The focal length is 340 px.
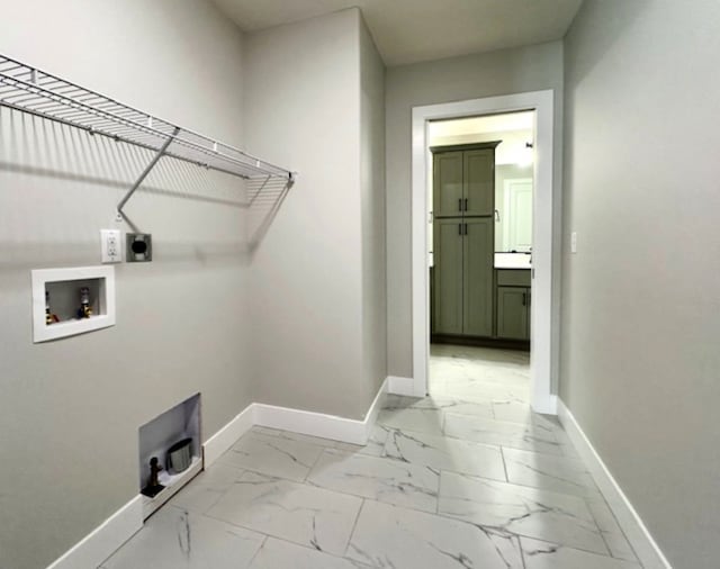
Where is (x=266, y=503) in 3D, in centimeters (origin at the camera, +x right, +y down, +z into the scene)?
(-41, 96, 151)

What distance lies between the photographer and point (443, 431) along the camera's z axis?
2111 mm

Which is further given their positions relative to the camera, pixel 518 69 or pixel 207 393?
pixel 518 69

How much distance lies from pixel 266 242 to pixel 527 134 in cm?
352

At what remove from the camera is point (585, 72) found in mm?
1799

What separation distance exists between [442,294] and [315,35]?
110 inches

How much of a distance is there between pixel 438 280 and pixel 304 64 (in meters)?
2.64

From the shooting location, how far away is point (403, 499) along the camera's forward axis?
1.52 metres

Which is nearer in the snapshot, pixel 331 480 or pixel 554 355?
pixel 331 480

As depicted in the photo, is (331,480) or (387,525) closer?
(387,525)

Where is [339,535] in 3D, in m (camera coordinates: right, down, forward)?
(-0.08, 0.98, 1.33)

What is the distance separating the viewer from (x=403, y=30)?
205 centimetres

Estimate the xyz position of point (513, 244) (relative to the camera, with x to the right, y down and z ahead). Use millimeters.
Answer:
(1908, -496, 4254)

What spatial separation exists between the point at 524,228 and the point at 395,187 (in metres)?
2.43

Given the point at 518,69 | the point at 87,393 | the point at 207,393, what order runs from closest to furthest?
the point at 87,393
the point at 207,393
the point at 518,69

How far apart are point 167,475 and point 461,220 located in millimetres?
3425

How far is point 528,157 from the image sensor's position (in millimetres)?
4109

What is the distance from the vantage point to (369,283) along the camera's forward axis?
2121 millimetres

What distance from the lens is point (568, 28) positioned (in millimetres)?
2035

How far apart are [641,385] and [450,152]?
3.17 metres

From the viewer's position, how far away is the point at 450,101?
7.79ft

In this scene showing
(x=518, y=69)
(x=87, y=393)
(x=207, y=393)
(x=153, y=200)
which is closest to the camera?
(x=87, y=393)

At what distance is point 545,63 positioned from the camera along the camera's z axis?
2.20 metres
